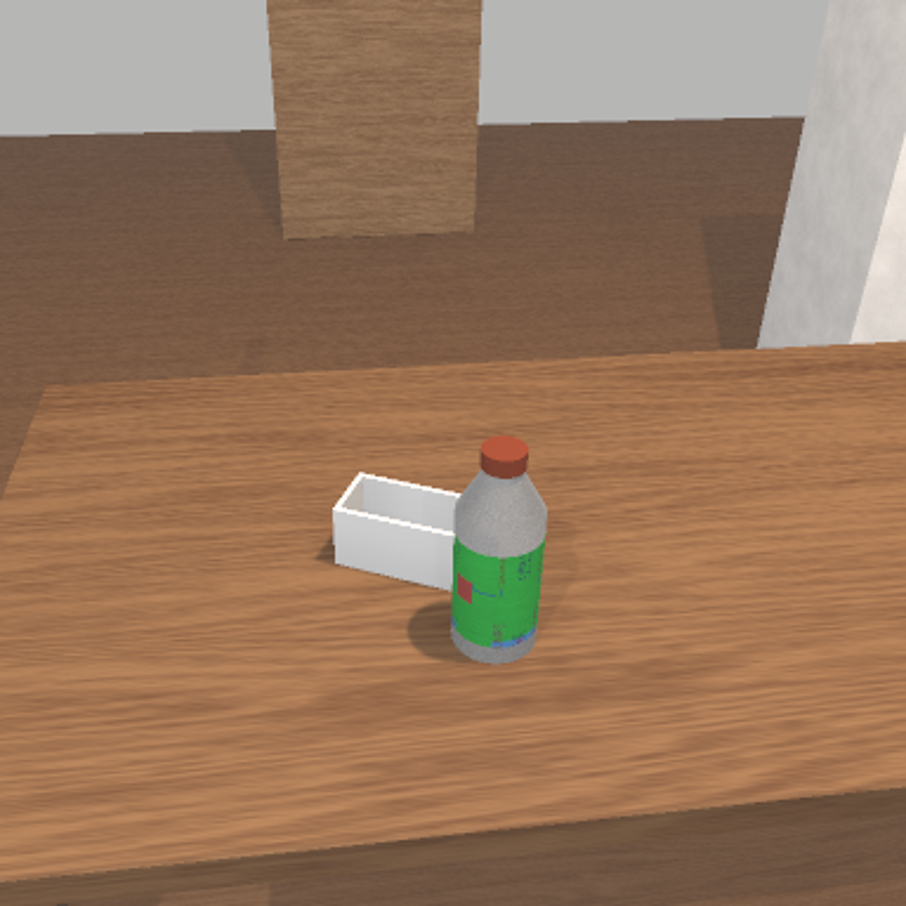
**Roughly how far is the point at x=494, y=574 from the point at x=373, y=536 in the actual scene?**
134 mm.

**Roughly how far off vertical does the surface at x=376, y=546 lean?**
0°.

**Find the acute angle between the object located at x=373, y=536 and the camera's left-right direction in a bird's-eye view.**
18°.

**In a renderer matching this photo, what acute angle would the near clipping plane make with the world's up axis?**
33°.

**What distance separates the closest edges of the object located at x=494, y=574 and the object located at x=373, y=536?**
20 mm.

